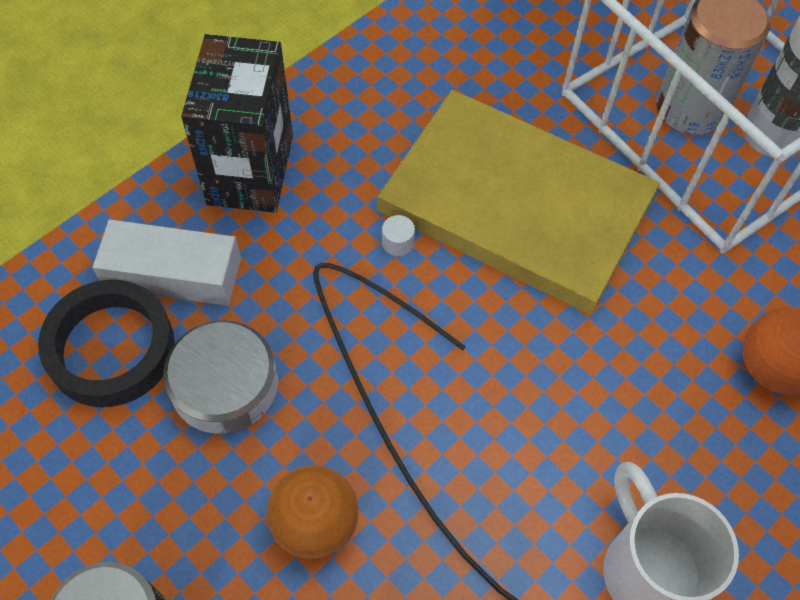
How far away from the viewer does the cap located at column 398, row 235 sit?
80.6 cm
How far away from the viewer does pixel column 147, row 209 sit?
83.9 cm
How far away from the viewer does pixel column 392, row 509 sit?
71.8 cm
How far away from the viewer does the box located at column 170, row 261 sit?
77.3 cm
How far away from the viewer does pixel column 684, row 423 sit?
75.5 cm
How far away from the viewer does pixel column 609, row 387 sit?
76.8 cm
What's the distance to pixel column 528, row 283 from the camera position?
80.9 cm
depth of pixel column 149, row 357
74.6 cm
